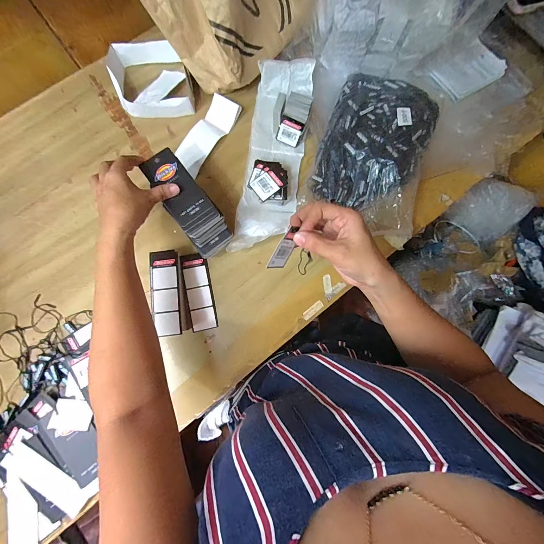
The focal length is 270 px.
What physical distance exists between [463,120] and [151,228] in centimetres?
55.3

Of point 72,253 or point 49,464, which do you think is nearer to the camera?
point 49,464

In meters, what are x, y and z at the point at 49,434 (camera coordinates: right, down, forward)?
(-0.297, 0.216, 0.364)

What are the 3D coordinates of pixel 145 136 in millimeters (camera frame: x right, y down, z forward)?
(-221, -237, 478)

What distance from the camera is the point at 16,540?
1.186ft

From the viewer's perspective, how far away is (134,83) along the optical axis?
0.504m

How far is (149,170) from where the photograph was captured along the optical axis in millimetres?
373

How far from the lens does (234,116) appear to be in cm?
47.0

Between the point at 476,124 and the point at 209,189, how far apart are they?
1.541 ft

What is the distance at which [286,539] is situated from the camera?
156 mm

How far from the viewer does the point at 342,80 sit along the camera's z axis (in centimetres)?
49.2

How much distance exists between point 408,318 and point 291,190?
274mm

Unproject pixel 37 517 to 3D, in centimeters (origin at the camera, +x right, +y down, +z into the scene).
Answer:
(-31.2, 32.7, 36.5)

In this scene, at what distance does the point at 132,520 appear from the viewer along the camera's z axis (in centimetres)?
18.9

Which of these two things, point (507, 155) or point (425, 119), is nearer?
point (425, 119)

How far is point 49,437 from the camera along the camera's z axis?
0.365 m

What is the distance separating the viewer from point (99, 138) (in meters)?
0.480

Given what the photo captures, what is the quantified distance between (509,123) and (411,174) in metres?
0.221

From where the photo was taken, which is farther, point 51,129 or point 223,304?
point 51,129

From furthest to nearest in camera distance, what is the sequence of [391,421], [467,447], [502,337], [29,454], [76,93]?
[502,337], [76,93], [29,454], [391,421], [467,447]

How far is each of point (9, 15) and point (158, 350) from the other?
1.787 ft

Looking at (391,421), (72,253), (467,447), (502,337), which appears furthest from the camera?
(502,337)

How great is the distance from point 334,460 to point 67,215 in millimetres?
510
